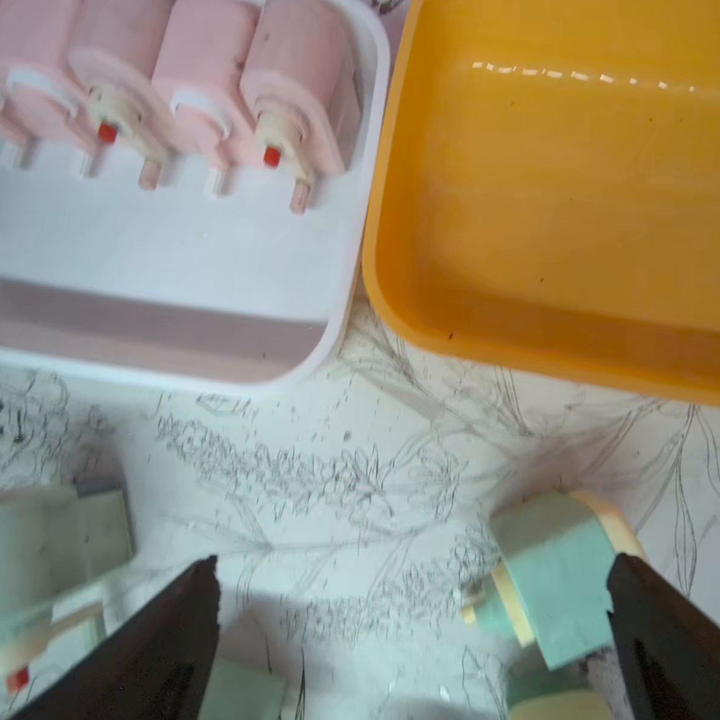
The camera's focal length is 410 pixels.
If the yellow bin at [686, 198] gets towed away from the middle of the image, which side goes last, right or left? Return JSON.
Answer:
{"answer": "left"}
Say someone nudges the yellow bin at [686, 198] straight away from the middle of the picture. Would it slide right or left? Return JSON.
Answer:
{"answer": "right"}
